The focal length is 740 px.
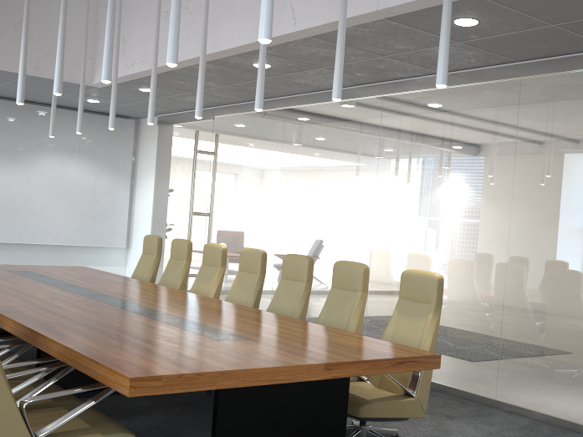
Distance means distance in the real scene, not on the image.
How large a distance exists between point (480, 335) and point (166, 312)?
337 cm

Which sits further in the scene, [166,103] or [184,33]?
[166,103]

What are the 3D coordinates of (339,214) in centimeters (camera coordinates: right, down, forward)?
(62, -5, 958)

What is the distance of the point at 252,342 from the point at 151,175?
9464 mm

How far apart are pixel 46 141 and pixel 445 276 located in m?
8.35

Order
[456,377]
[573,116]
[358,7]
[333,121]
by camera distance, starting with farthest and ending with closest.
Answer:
[333,121] → [456,377] → [573,116] → [358,7]

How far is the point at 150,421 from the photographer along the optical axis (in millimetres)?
6087

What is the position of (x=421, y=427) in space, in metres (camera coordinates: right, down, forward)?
(1.14, 1.85, 6.50)

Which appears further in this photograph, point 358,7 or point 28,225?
point 28,225

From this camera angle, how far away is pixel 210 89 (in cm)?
1057

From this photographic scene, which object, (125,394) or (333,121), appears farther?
(333,121)

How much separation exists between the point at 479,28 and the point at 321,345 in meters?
3.15

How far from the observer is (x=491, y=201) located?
766 cm

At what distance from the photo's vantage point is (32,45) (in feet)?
33.7

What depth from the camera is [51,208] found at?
1354 centimetres

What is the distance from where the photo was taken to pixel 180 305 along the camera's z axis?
6.71 metres

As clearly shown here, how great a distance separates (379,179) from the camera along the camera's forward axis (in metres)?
9.03

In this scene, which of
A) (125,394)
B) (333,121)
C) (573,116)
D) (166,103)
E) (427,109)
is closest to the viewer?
(125,394)

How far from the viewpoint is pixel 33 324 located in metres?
5.07

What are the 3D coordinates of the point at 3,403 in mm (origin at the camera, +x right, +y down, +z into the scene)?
(-1500, 969, 3879)

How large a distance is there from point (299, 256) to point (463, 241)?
6.15 feet

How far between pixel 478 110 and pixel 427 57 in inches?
33.2

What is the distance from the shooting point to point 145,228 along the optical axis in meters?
14.1
